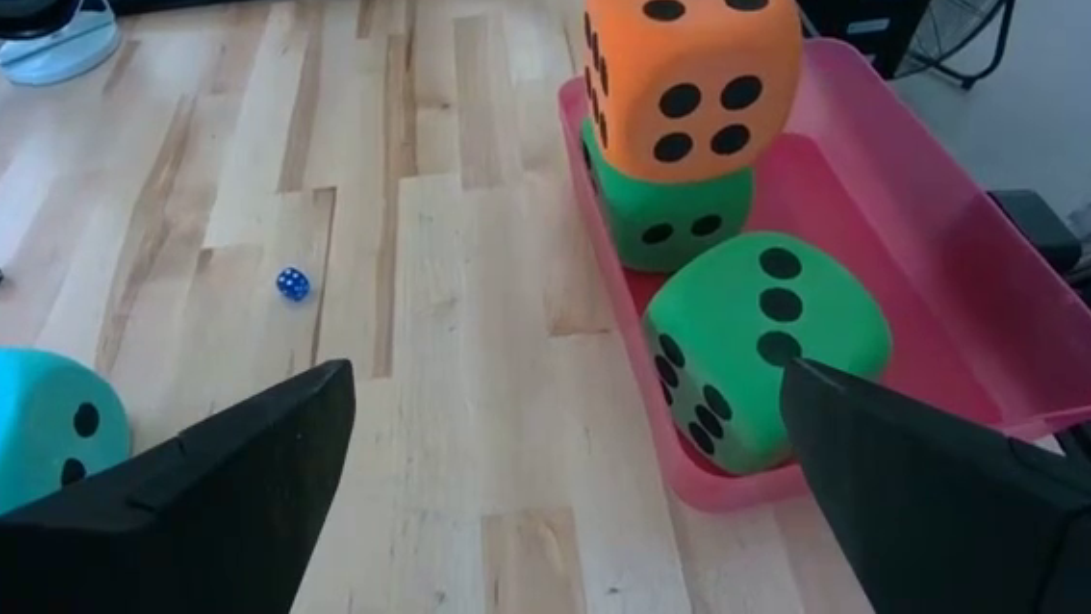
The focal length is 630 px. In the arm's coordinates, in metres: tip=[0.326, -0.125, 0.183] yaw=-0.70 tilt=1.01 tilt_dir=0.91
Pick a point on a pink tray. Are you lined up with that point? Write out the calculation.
Pink tray: at (972, 251)
Where the gripper would land if lowered vertically: (571, 603)
Offset right in the picture ≈ 0.207 m
Offset up in the picture ≈ 0.147 m
Picture right, in the arm's axes = (cos(yaw), sin(yaw)) = (cos(-0.70), sin(-0.70)) = (0.765, -0.644)
Picture up, in the arm's axes = (-sin(yaw), cos(yaw)) = (0.644, 0.765)
Move = offset right × picture right + offset up × picture up = 0.207 × (0.765, -0.644) + 0.147 × (0.644, 0.765) = (0.253, -0.021) m
New position = tip + move = (0.326, -0.125) + (0.253, -0.021) = (0.579, -0.146) m
Distance to move = √(0.253² + (-0.021)²) = 0.254 m
Lined up (within 0.02 m)? 0.254 ≥ 0.02, so no
